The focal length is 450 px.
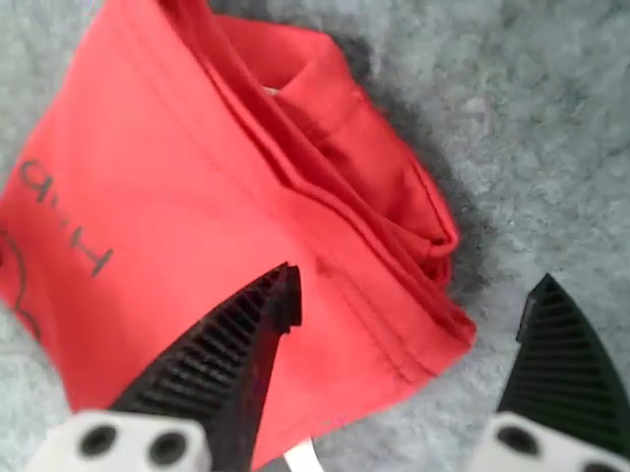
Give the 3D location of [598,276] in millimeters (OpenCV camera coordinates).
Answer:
(77, 13, 120)

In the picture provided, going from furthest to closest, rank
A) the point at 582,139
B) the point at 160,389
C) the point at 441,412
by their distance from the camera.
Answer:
the point at 441,412
the point at 582,139
the point at 160,389

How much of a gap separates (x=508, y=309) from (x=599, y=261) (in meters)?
0.03

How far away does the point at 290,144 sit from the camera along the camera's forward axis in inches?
4.72

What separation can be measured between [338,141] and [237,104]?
29mm

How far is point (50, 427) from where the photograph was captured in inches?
9.56

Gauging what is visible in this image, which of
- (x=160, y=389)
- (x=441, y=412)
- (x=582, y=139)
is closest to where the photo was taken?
(x=160, y=389)

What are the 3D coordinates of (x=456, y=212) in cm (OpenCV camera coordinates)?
(4.2, -0.5, 12.9)

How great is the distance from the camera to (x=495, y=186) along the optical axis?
4.86 inches

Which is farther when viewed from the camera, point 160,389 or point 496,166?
point 496,166

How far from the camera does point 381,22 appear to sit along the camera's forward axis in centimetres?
12.5

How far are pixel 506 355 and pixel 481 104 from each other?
2.92 inches

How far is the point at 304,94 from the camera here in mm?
120

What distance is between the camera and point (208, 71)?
121 mm

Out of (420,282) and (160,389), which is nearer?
(160,389)

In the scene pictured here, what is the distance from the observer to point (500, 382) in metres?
0.14

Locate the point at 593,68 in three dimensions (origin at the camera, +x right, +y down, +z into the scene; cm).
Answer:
(6.9, -3.9, 10.9)

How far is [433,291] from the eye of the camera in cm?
12.1

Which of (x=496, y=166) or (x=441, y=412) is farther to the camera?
(x=441, y=412)

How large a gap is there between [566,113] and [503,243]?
0.122ft

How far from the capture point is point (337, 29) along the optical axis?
130mm

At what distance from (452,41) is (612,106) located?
4.2 centimetres
